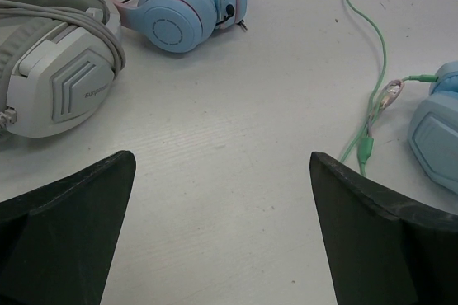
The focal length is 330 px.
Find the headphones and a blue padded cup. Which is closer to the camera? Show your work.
Headphones: at (49, 77), depth: about 23.0 cm
Blue padded cup: at (178, 20), depth: about 32.8 cm
Comparison: 23.0 < 32.8
Answer: headphones
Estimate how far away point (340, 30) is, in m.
0.469
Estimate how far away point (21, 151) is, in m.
0.289
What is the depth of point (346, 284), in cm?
10.3
